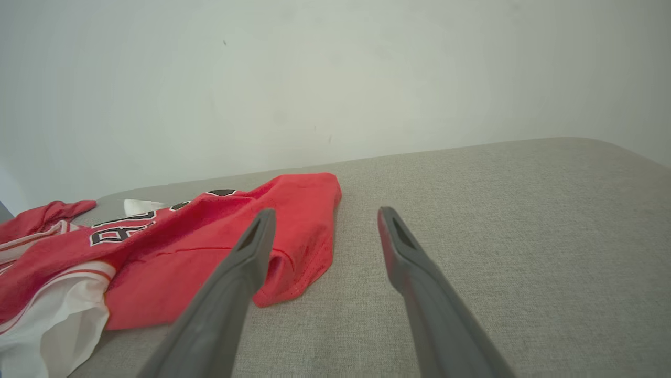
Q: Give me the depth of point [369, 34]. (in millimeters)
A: 511mm
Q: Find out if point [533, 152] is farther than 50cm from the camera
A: No
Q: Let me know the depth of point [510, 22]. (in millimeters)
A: 471mm
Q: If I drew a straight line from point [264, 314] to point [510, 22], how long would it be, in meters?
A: 0.632m
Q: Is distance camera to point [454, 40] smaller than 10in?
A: No
